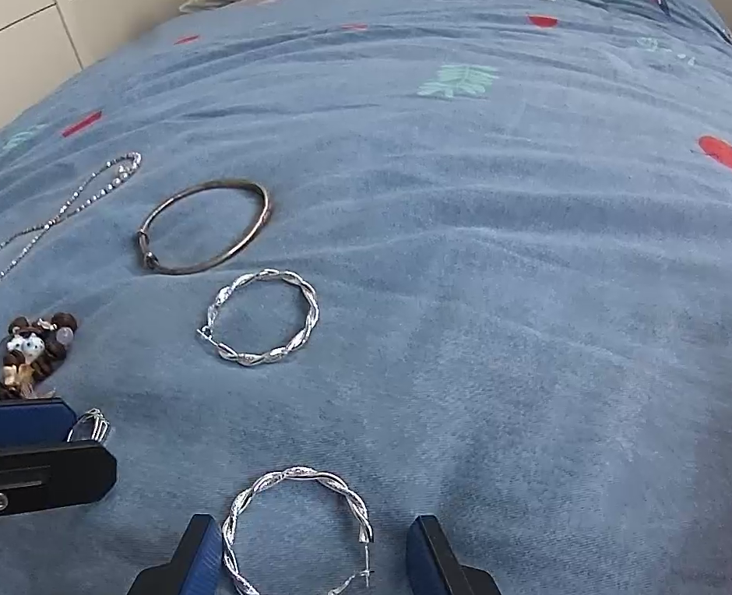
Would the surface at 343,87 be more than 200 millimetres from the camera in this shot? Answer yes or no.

yes

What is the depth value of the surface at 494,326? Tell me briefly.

From where the picture was taken, the surface at 494,326 is about 152 millimetres away.

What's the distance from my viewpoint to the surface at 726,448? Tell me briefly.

Along the camera's viewing axis, the surface at 726,448 is 112 millimetres out.

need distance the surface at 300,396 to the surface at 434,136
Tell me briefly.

The surface at 434,136 lies at a distance from the surface at 300,396 of about 180 millimetres.

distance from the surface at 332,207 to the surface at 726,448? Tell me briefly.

Taking depth into account, the surface at 332,207 and the surface at 726,448 are 180 millimetres apart.

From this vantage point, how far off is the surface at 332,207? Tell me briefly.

From the viewpoint of this photo, the surface at 332,207 is 212 millimetres away.

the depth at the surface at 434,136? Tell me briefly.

The camera sees the surface at 434,136 at a depth of 259 millimetres.

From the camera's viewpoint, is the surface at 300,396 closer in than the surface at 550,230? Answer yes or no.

yes

